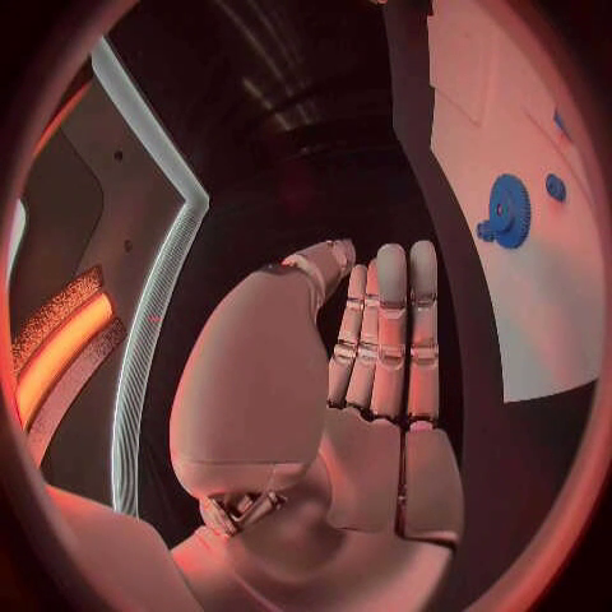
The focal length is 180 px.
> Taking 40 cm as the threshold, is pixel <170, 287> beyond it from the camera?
yes
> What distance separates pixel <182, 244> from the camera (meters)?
0.964 m
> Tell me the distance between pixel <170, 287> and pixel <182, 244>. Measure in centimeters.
25.6 cm
